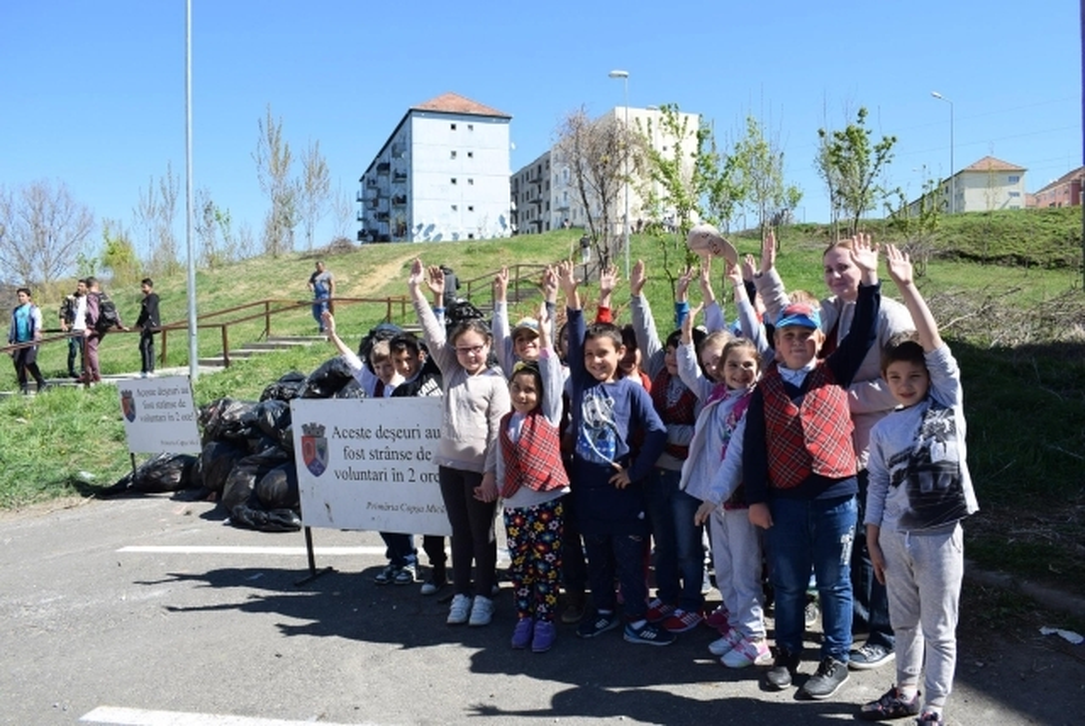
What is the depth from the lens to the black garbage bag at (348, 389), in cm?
737.7
